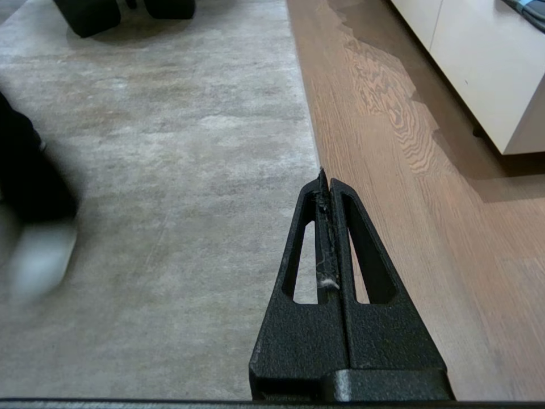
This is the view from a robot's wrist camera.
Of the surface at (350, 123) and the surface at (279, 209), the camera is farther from the surface at (350, 123).
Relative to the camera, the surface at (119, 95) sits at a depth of 1.443 metres.
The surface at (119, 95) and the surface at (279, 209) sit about 0.853 metres from each other.
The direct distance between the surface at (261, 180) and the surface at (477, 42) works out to 0.732 metres.
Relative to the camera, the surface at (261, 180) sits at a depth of 1.091 metres.
